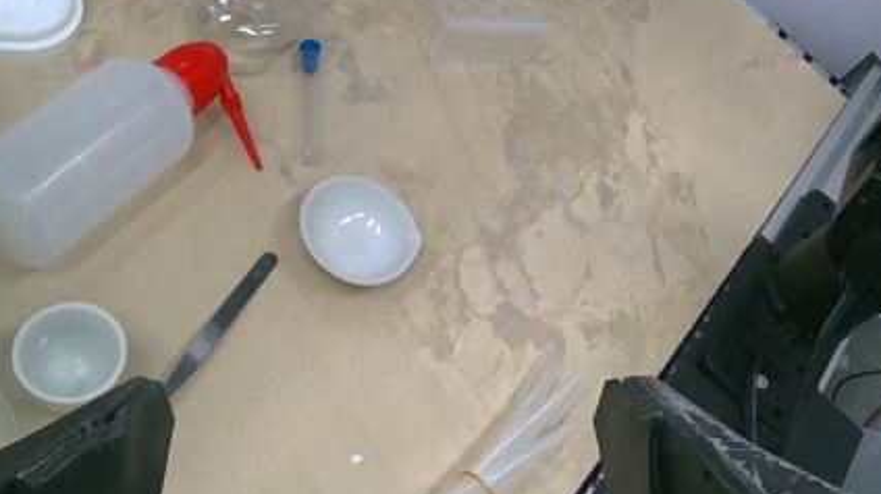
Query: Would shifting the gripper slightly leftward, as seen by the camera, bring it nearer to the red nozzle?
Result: yes
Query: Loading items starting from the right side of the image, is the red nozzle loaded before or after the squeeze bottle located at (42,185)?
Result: before
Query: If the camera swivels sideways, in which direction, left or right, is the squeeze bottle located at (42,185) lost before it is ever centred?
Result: right
